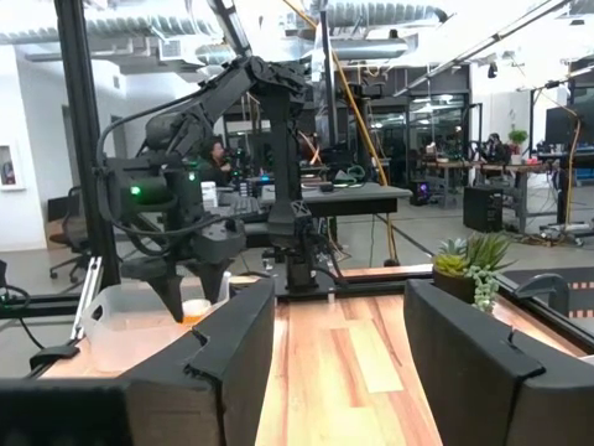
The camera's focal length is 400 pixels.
### Camera-to-spot at pixel (579,218) range?
419 centimeters

### Which is nearest the camera out of the spot at pixel (389,388) and the spot at pixel (204,37)?
the spot at pixel (389,388)

### Which of the spot at pixel (337,134) and the spot at pixel (552,56) is at the front, depth-wise?
the spot at pixel (337,134)

### Given 3 centimeters, is the spot at pixel (535,367) nearer the camera than that? (Y/N)
N

